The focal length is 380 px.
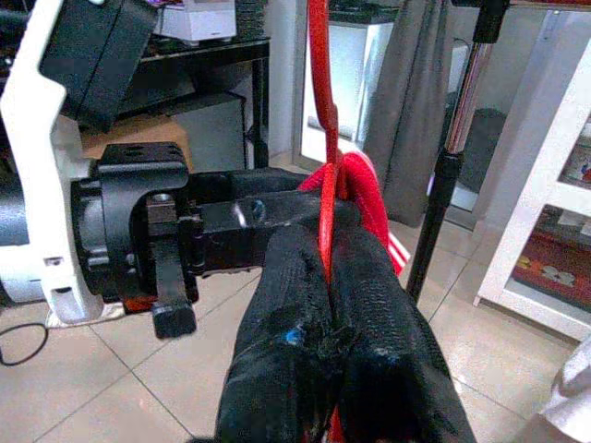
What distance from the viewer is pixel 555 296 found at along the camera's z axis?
1058 millimetres

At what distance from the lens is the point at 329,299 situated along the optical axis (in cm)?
6.9

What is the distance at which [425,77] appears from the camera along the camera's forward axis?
1.133m

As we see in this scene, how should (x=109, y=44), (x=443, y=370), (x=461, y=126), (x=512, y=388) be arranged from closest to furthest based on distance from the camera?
(x=443, y=370) → (x=109, y=44) → (x=461, y=126) → (x=512, y=388)

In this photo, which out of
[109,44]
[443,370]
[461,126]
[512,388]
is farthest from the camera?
[512,388]

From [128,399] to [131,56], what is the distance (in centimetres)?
101.8

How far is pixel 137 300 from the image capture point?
5.18 inches

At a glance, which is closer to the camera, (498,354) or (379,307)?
(379,307)

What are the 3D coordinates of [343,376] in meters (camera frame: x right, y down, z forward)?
(0.008, 0.026, 0.060)

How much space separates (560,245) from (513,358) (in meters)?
0.339

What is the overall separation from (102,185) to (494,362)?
3.706 feet

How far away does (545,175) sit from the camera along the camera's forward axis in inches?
36.23

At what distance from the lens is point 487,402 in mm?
915

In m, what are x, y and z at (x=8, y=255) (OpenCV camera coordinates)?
(-0.089, 0.012, 0.114)

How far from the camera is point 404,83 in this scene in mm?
1174

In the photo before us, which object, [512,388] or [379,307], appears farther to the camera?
[512,388]

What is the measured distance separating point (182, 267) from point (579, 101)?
1054mm

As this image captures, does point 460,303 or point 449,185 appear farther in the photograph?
point 460,303

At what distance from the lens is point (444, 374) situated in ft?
0.198

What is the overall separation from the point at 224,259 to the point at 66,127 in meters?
0.067

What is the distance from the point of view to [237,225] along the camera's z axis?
127 millimetres

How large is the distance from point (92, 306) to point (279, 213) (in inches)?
2.90

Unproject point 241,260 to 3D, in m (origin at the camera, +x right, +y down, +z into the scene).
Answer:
(-0.019, 0.016, 0.135)
